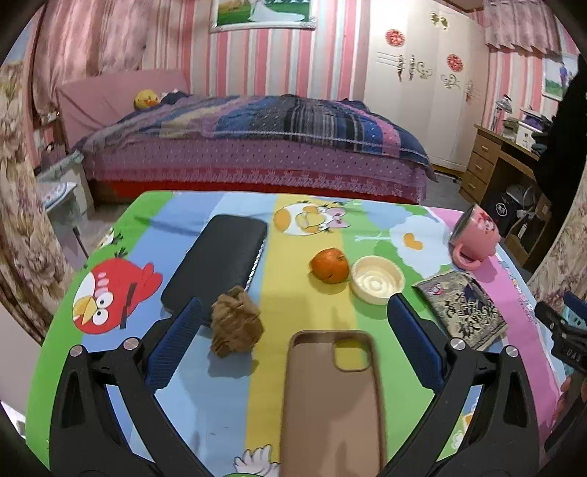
Query: Point [109, 164] is how far from the camera?
Result: Around 0.980 meters.
Query: Estimate how far from the lens point [445, 128] is.
Result: Looks like 1.934 meters.
Query: From where this photo was taken, how far away is point [261, 324]?
Result: I'd say 0.164 meters.
Query: What depth would a depth sensor at the camera report for point [188, 65]?
Result: Somewhere near 2.160 meters.
Query: Ranking point [139, 188] and point [246, 322] by distance from the camera, which comes out farther?
Result: Point [139, 188] is deeper.
Query: How far apart are point [112, 147] and point [261, 324] in real space, point to point?
Result: Straight line: 1.387 meters.
Query: How much is the distance from point [188, 65] to point [445, 128]?
Result: That's roughly 3.289 meters.
